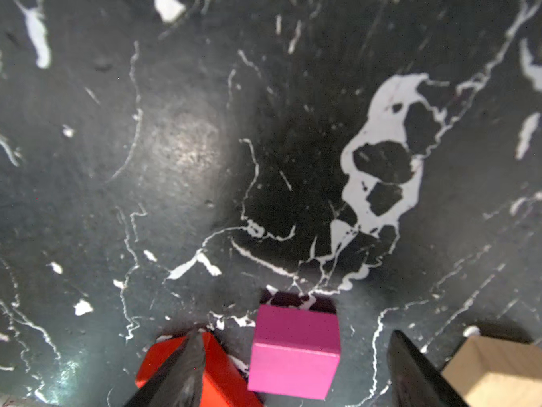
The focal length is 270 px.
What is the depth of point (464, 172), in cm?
7.4
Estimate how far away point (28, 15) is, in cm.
6.0
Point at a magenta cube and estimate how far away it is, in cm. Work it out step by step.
Position in the image: (295, 351)
Endpoints: (251, 346), (340, 357)
Span in pixels = √((340 - 251)² + (357 - 346)²) = 90 px
Physical span ≈ 3.0 cm
Distance from the camera = focal length · physical span / span in pixels = 270 · 3.0 / 90 = 9.0 cm
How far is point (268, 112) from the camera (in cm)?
6.8
